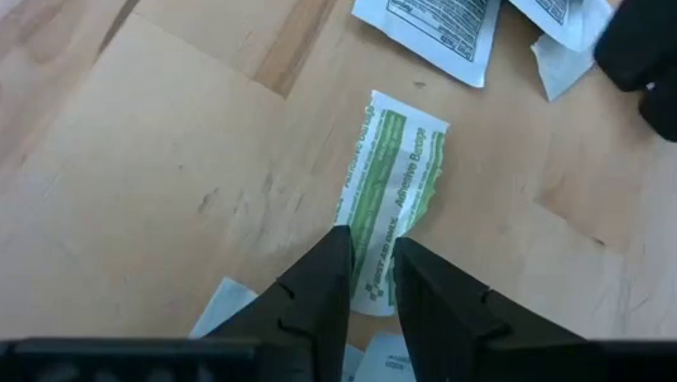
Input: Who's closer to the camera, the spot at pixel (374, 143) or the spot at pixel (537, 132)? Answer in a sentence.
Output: Comparing the spot at pixel (374, 143) with the spot at pixel (537, 132), the nearer to the camera is the spot at pixel (374, 143).
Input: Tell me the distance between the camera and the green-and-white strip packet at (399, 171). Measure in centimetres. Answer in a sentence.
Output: From the lens, the green-and-white strip packet at (399, 171) is about 11.2 centimeters away.
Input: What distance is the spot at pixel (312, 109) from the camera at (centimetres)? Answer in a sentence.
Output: The estimated depth of the spot at pixel (312, 109) from the camera is 10.8 centimeters.
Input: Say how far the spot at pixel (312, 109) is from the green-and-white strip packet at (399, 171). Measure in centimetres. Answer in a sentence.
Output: The actual distance between the spot at pixel (312, 109) and the green-and-white strip packet at (399, 171) is close to 2.9 centimeters.
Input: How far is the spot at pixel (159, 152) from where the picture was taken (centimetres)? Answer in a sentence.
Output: The distance between the lens and the spot at pixel (159, 152) is 10.2 centimeters.
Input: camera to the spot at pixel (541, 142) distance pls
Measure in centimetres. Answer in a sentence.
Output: Seen from the camera, the spot at pixel (541, 142) lies at a depth of 13.6 centimeters.
